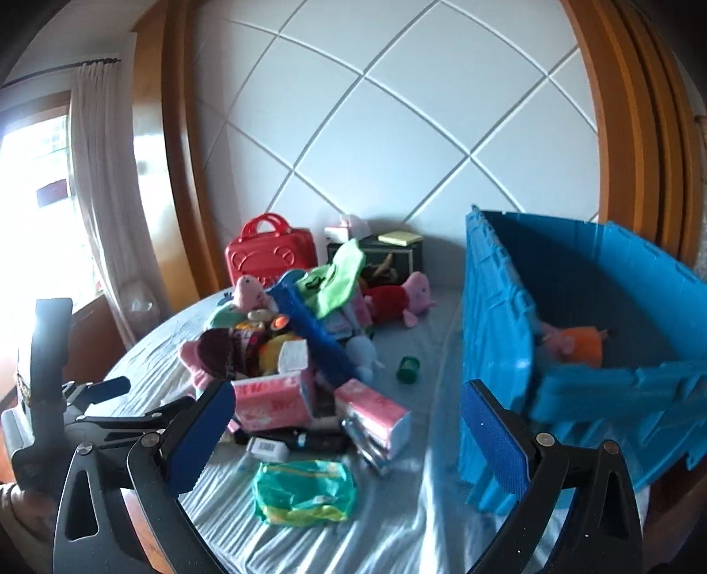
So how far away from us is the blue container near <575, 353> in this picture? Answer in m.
approx. 0.413 m
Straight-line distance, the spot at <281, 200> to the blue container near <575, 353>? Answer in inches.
approx. 39.7 in
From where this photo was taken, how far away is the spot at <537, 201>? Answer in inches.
approx. 25.6 in
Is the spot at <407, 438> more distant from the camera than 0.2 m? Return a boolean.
true
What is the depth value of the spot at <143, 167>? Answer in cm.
approx. 88.9 cm
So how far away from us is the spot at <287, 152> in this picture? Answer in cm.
approx. 84.6 cm
